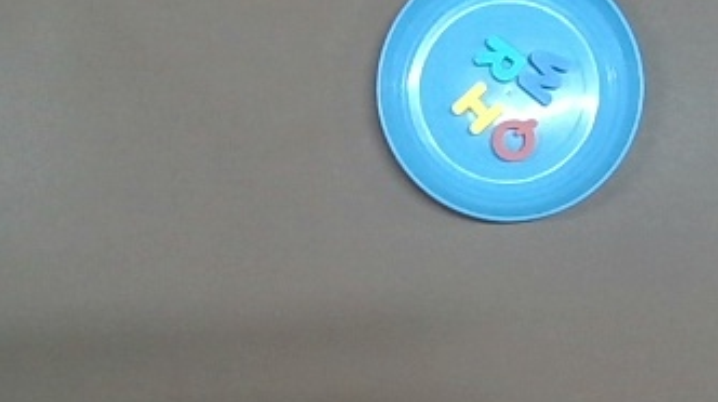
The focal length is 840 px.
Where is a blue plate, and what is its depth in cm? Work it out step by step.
Pixel: (513, 76)
Edge pixels: (379, 88), (643, 88)
Apparent span = 643 − 379 = 264 px
Real span ≈ 19.6 cm
Depth = focal length × real span ÷ apparent span = 840 × 19.6 ÷ 264 = 62.4 cm
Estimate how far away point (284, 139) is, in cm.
64.7
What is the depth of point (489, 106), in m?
0.636
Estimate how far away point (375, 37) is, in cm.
64.1
